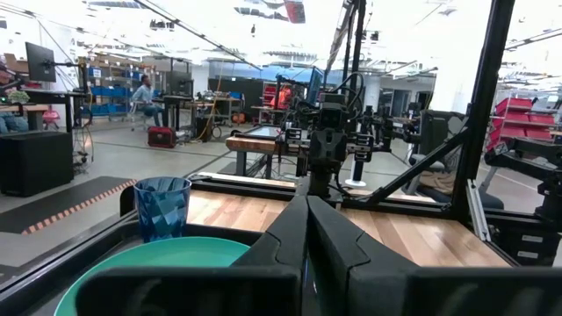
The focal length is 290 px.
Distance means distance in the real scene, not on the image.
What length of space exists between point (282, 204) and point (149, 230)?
365mm

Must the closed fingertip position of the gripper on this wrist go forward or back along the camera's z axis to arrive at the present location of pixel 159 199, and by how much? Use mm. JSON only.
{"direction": "forward", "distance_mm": 328}

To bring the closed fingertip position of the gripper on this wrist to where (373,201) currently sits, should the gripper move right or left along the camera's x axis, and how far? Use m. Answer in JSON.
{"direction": "right", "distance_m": 0.228}

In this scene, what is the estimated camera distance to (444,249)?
22.12 inches

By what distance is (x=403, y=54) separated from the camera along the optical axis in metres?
4.778

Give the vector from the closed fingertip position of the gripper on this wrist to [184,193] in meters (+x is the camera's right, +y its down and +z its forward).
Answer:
(-0.170, 0.035, 0.354)

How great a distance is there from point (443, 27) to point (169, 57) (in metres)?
4.789

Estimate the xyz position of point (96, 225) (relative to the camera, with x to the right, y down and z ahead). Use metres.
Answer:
(-1.451, 0.504, 2.191)

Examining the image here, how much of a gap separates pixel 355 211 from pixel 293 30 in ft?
16.020

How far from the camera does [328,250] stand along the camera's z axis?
0.073 metres

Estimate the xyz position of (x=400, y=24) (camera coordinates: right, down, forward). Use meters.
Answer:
(1.936, -2.235, 4.623)

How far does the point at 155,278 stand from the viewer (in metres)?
0.035

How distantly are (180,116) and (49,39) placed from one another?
235.8 cm

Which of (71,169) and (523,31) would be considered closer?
(71,169)

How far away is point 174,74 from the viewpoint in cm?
521.0

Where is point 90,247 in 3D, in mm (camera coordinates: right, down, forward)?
(-299, 136, 436)

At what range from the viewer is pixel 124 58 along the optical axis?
525.7 centimetres

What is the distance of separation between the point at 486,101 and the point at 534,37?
499.7 centimetres

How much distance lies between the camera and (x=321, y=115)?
1.975 feet

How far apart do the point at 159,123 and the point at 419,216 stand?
5.595m

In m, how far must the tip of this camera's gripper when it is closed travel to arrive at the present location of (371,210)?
0.682

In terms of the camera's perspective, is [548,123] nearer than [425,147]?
No

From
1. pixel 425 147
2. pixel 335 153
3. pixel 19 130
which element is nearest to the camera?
pixel 335 153

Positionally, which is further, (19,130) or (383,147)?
(19,130)

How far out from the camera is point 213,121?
5.545 meters

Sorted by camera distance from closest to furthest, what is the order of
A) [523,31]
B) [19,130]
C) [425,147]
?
1. [425,147]
2. [19,130]
3. [523,31]

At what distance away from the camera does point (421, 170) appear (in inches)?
28.13
